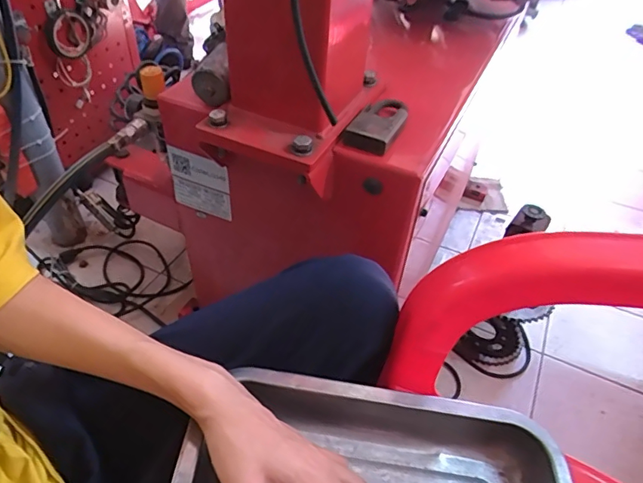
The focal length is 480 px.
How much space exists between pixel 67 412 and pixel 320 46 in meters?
0.40

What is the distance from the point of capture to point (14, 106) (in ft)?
2.81

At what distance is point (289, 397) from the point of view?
0.39 m

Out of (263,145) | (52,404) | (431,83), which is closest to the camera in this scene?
(52,404)

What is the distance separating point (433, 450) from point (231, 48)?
0.46m

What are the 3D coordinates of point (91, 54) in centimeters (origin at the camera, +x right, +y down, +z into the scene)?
(-57.1, -46.5, 115.0)

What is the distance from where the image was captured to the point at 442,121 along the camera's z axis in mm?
918

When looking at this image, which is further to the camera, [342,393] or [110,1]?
[110,1]

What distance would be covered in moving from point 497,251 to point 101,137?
3.795ft

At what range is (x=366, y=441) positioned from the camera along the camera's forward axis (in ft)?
1.35

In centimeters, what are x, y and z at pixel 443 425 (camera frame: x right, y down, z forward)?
(10.1, 15.4, 40.4)

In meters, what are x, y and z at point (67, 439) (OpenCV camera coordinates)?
(-0.206, 0.160, 0.374)

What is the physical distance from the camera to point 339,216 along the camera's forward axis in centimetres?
55.8

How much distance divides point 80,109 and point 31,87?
0.978 feet

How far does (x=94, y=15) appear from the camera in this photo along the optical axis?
1088 millimetres

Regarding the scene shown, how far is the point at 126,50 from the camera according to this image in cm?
121.8

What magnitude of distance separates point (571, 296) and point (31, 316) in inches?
15.37

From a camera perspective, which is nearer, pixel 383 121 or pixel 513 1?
pixel 383 121

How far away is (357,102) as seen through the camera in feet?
1.89

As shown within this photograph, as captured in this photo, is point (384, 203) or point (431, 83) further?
point (431, 83)

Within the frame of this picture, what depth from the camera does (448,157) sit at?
1.43 metres

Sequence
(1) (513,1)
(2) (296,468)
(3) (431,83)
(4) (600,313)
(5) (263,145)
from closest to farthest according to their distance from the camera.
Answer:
(2) (296,468) → (5) (263,145) → (1) (513,1) → (3) (431,83) → (4) (600,313)
